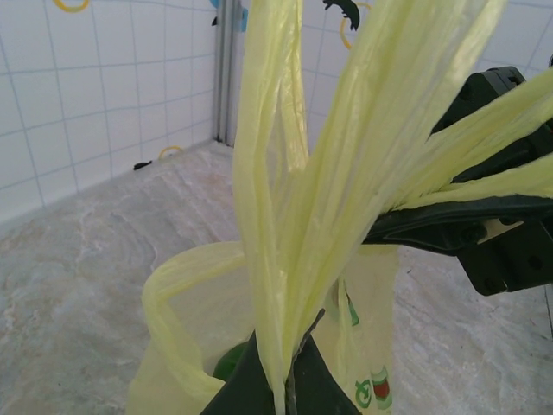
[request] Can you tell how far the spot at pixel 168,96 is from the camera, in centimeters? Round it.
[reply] 70 cm
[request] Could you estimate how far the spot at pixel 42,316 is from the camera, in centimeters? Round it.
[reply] 37 cm
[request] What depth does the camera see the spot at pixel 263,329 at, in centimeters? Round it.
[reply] 8 cm
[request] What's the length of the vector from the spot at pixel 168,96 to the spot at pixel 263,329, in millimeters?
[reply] 715 mm
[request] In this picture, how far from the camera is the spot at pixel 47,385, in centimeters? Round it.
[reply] 31 cm
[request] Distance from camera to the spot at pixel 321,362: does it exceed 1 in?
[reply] yes
